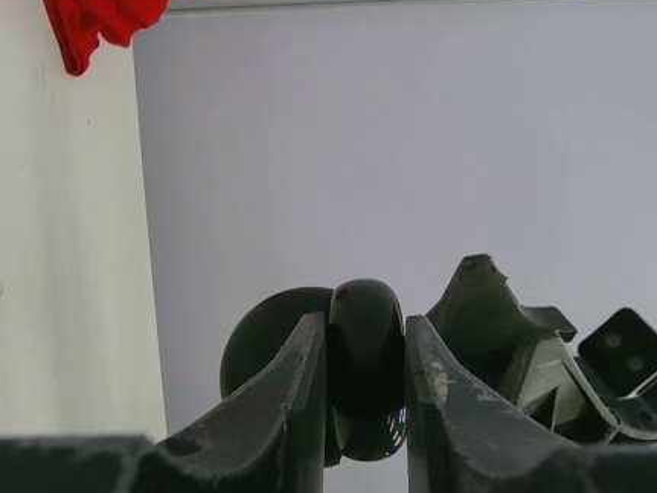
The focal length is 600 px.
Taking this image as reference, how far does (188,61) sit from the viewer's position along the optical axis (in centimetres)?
79.2

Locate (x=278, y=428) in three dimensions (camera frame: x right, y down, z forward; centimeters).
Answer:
(-0.7, 2.5, 8.2)

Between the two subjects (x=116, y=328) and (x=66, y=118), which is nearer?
(x=66, y=118)

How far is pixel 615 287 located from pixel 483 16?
0.419 meters

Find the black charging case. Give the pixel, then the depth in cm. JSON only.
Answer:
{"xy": [366, 367], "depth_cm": 13.6}

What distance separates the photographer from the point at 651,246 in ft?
2.635

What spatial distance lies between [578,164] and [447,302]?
0.643 metres

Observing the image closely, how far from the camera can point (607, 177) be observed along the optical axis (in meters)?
0.804

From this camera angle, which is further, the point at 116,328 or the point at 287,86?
the point at 287,86

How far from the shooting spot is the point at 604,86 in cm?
80.7

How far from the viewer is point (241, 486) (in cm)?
5.7

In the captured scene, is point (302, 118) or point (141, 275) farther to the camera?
point (302, 118)

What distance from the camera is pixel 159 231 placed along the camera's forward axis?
0.784m

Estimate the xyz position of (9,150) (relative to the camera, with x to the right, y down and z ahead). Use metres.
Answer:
(-0.197, -0.060, 0.383)

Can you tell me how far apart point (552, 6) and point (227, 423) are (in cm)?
87.1

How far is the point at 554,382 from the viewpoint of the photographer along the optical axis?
0.748ft

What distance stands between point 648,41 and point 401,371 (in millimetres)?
864

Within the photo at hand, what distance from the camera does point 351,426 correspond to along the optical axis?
13.9 cm
